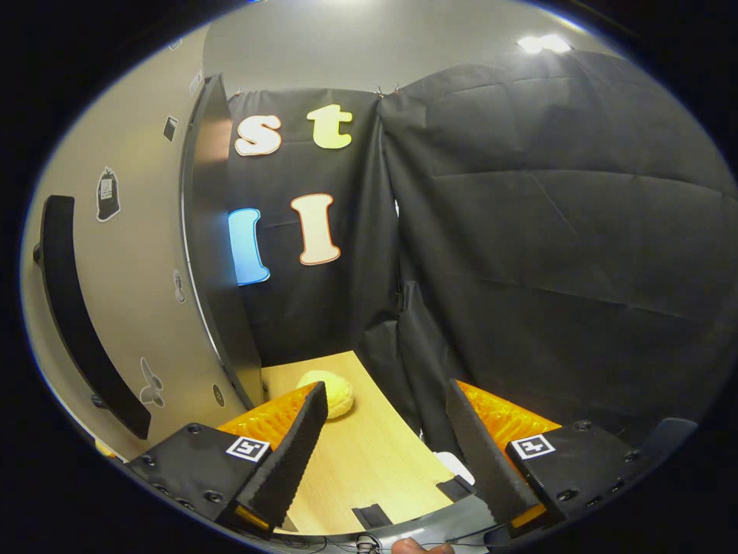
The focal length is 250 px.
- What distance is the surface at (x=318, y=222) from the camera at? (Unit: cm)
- 94.6 centimeters
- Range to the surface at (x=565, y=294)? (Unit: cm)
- 46.3 centimeters
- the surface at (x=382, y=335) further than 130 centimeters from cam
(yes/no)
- no
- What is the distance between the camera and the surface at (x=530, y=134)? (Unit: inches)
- 17.5 inches
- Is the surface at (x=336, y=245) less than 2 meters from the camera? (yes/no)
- yes
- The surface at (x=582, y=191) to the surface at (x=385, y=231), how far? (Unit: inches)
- 28.9 inches
